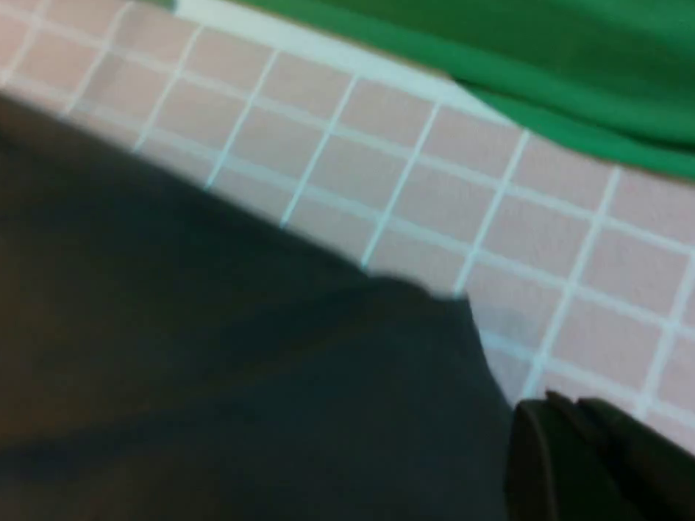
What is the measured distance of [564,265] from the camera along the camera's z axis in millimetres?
327

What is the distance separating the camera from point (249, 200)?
0.35 meters

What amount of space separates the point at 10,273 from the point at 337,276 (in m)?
0.17

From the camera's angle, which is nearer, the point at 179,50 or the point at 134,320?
the point at 134,320

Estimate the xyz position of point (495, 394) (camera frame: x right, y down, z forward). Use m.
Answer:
(0.068, 0.062, 0.309)

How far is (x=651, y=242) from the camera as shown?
32.7 centimetres

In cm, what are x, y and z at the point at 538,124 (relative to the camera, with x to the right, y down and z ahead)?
(9.8, -7.0, 35.0)

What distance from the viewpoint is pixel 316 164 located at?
0.35 meters

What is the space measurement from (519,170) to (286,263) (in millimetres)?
127

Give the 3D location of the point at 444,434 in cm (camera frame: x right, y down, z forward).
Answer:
(4.3, 7.8, 29.8)

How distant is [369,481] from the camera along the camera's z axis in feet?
0.95

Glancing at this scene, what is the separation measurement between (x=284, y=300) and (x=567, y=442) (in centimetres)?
23.6

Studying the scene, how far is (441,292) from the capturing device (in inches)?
12.90

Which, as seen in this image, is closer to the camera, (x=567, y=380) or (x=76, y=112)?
(x=567, y=380)

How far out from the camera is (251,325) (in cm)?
31.7

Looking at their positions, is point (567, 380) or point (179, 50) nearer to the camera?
point (567, 380)

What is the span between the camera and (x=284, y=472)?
0.950 feet

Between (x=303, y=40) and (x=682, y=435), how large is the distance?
275 millimetres

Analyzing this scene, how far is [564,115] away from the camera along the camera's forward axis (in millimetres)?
349

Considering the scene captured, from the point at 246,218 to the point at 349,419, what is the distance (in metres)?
0.12

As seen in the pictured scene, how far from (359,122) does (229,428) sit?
0.567ft
